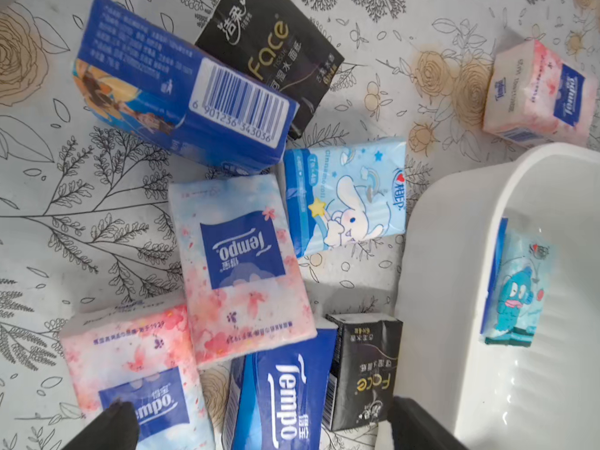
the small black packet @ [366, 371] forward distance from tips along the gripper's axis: 6.3 cm
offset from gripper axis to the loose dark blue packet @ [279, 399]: 1.2 cm right, 4.8 cm down
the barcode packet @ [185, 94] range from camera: 10.3 cm
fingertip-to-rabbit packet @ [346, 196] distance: 10.4 cm
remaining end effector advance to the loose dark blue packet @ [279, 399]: 4.1 cm
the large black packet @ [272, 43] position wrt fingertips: 0.7 cm right, 10.2 cm up, 9.9 cm forward
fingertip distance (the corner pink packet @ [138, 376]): 6.0 cm
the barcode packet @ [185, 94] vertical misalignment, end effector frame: 8.4 cm up
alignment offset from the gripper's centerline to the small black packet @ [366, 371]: 6.4 cm right, 5.5 cm down
